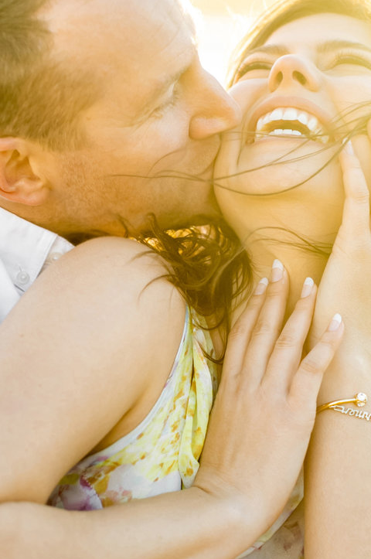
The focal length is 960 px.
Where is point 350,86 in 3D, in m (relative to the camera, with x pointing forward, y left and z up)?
(2.32, -0.39, 0.46)

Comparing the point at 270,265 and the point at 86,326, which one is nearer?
the point at 86,326

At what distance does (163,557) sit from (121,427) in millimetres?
285

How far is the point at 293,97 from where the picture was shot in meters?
2.26

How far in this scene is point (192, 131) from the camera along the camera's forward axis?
7.14ft

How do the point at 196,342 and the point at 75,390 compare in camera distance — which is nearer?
the point at 75,390

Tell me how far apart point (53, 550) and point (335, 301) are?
90cm

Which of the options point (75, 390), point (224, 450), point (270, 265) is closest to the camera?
point (75, 390)

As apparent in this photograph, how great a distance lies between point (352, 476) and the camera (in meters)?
1.91

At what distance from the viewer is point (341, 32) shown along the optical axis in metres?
2.47

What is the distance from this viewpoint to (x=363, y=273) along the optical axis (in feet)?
6.93

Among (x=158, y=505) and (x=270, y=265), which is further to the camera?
(x=270, y=265)

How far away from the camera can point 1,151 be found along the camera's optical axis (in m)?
2.05

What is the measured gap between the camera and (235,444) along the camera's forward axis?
185 cm

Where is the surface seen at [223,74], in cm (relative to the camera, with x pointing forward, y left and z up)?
(281, -11, 59)

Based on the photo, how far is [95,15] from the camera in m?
1.94

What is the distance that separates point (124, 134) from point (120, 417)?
0.66 meters

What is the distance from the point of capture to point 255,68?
251 cm

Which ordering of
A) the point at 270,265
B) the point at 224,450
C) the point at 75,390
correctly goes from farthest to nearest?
the point at 270,265, the point at 224,450, the point at 75,390

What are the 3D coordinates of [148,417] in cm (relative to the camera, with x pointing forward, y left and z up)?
(180, 7, -26)

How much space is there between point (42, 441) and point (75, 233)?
84 centimetres

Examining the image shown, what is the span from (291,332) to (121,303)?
46 centimetres

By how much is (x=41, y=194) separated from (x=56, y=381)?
0.69m
